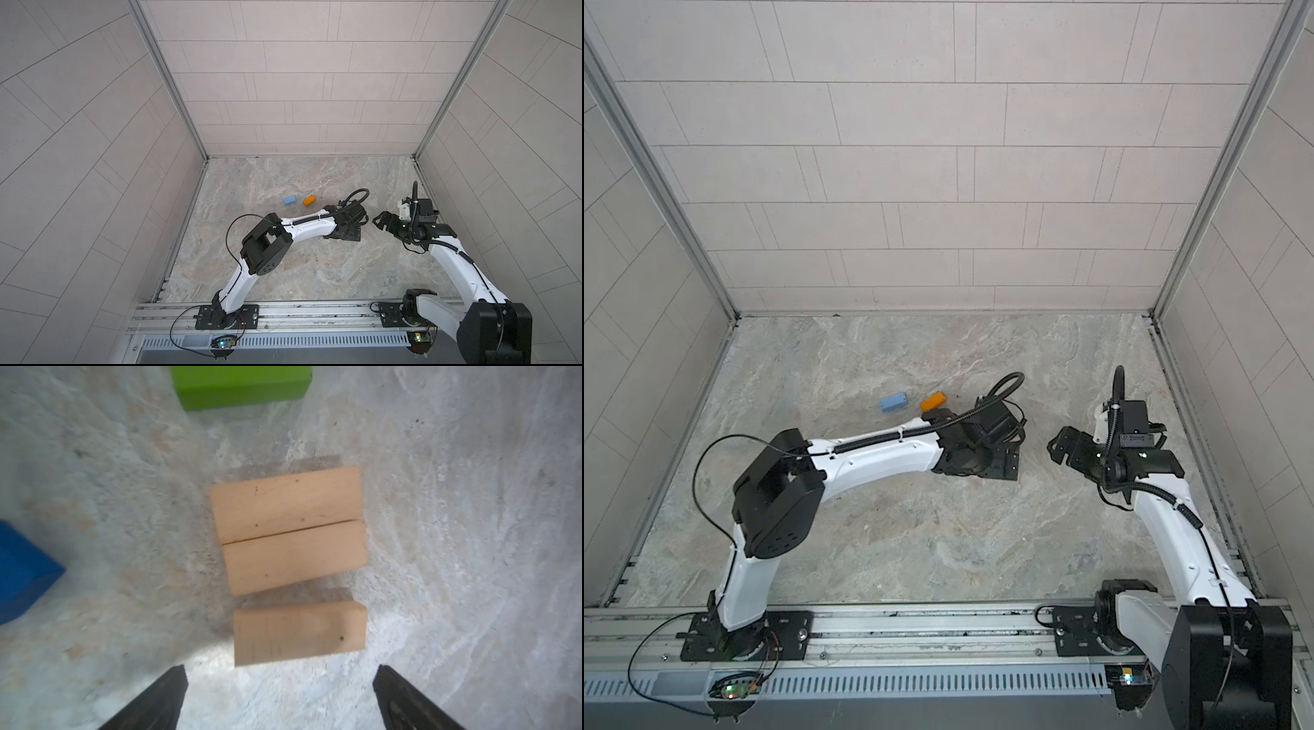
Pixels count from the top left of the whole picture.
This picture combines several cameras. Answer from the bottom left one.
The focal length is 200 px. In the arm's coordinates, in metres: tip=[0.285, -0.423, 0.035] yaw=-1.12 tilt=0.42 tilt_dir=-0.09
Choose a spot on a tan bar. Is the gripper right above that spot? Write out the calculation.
Tan bar: at (299, 633)
Where the gripper would land: (272, 659)
Error right in the image ≈ 0.015 m
Error up in the image ≈ 0.013 m
Image right, in the arm's axes = (cos(yaw), sin(yaw)) = (cos(-1.12), sin(-1.12)) = (0.436, -0.900)
Image up, in the arm's axes = (-sin(yaw), cos(yaw)) = (0.900, 0.436)
Move = error right × image right + error up × image up = 0.015 × (0.436, -0.900) + 0.013 × (0.900, 0.436) = (0.018, -0.008) m
Target = tip + move = (0.285, -0.423) + (0.018, -0.008) = (0.303, -0.431) m
Distance to move = √(0.018² + (-0.008)²) = 0.01970 m
Lined up (within 0.02 m)? 0.01970 < 0.02, so yes
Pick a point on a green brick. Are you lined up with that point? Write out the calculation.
Green brick: at (240, 386)
Where the gripper would land: (272, 659)
Error right in the image ≈ -0.015 m
Error up in the image ≈ 0.121 m
Image right, in the arm's axes = (cos(yaw), sin(yaw)) = (cos(-1.12), sin(-1.12)) = (0.436, -0.900)
Image up, in the arm's axes = (-sin(yaw), cos(yaw)) = (0.900, 0.436)
Move = error right × image right + error up × image up = -0.015 × (0.436, -0.900) + 0.121 × (0.900, 0.436) = (0.102, 0.066) m
Target = tip + move = (0.285, -0.423) + (0.102, 0.066) = (0.387, -0.357) m
Distance to move = √(0.102² + 0.066²) = 0.121 m
Lined up (within 0.02 m)? 0.121 ≥ 0.02, so no
